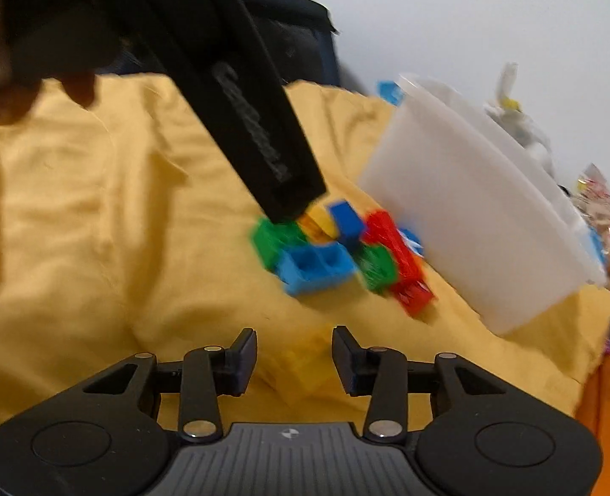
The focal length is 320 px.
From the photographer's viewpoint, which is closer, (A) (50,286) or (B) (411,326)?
(A) (50,286)

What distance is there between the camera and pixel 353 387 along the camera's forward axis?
9.4cm

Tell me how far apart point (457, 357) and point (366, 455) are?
0.057m

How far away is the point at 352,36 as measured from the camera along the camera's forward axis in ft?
2.931

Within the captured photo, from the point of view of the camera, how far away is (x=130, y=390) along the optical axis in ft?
0.205

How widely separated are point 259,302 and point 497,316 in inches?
9.36

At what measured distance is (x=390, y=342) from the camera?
205 mm

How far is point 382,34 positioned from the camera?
810 millimetres

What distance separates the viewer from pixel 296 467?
43 mm

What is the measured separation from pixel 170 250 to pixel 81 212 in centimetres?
6.4

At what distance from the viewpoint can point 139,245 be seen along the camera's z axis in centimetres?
15.6

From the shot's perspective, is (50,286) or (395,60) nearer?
(50,286)

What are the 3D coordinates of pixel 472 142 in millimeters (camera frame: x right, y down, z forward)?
(128, -82, 208)

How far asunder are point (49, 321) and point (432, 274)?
297mm

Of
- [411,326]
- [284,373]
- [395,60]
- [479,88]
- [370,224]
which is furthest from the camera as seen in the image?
[395,60]

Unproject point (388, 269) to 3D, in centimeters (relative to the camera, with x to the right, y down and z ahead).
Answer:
(6.3, 1.5, 23.2)

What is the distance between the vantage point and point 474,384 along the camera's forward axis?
0.072 metres
